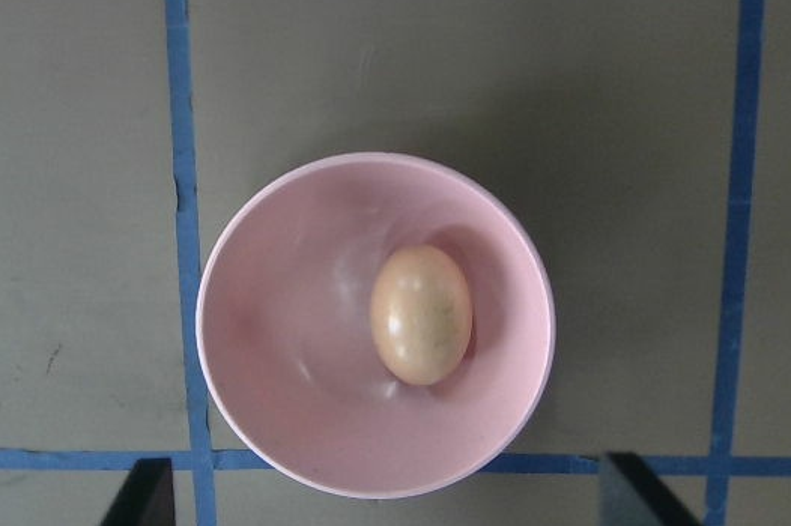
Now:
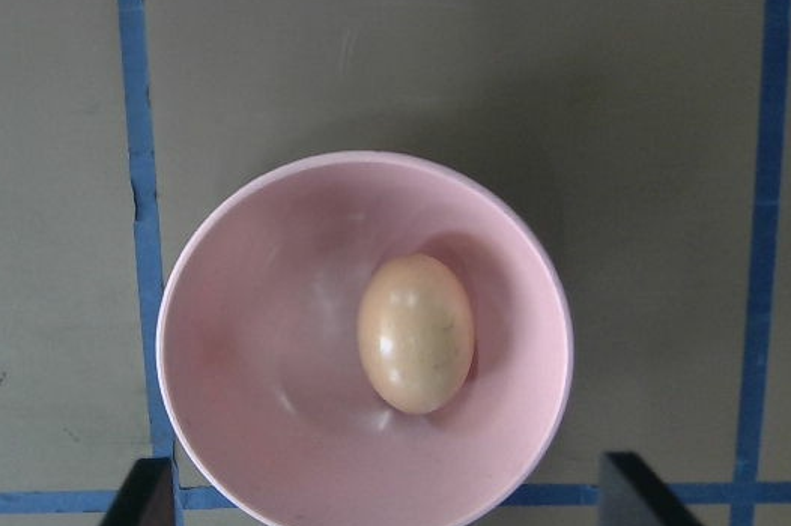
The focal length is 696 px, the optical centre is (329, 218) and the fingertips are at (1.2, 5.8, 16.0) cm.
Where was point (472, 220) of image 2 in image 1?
[471, 214]
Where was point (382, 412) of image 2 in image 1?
[390, 383]
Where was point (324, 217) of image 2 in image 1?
[343, 210]
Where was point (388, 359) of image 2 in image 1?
[395, 336]
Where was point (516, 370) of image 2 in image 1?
[508, 348]
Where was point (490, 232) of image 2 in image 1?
[487, 225]
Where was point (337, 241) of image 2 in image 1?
[354, 231]
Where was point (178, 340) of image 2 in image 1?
[213, 317]
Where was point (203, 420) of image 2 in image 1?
[235, 387]
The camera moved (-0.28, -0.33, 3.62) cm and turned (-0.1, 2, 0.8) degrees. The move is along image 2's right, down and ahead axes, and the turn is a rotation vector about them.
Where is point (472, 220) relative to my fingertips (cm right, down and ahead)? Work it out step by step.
Match in image 1: (471, 214)
Lens distortion: small
Without the rotation = (471, 214) rotated by (0.1, -2, -0.8) degrees = (446, 211)
Shift in x = 446 - 472 = -26 px
Pixels from centre = 446 - 329 = 117 px
Depth = (focal length * move right - pixels from centre * move ahead) / shift = (696 * (-0.28) - 117 * 3.62) / (-26) = (-194.88 - 423.54) / (-26) = -618.42 / (-26) = 23.8 cm
Right of the camera = (x - centre x) * depth / focal length = (472 - 329) * 23.8 / 696 = 4.9 cm
Down from the camera = (y - centre y) * depth / focal length = (220 - 218) * 23.8 / 696 = 0.1 cm
Offset = (right, down, depth) - fingertips = (4.9, 0.1, 23.8) - (1.2, 5.8, 16.0) = (3.7, -5.7, 7.8) cm
If I closed now, would that point be between the fingertips? no
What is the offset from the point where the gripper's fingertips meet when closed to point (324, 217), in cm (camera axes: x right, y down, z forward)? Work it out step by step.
Match in image 1: (343, 210)
Lens distortion: small
Without the rotation = (343, 210) rotated by (0.1, -2, -0.8) degrees = (319, 209)
Shift in y = 209 - 217 = -8 px, too small to triangulate
Depth ≈ 25.7 cm
Right of the camera = (x - centre x) * depth / focal length = (324 - 329) * 25.7 / 696 = -0.2 cm
Down from the camera = (y - centre y) * depth / focal length = (217 - 218) * 25.7 / 696 = 0.0 cm
Offset = (right, down, depth) - fingertips = (-0.2, 0.0, 25.7) - (1.2, 5.8, 16.0) = (-1.4, -5.8, 9.7) cm
If I closed now, would that point be between the fingertips? no
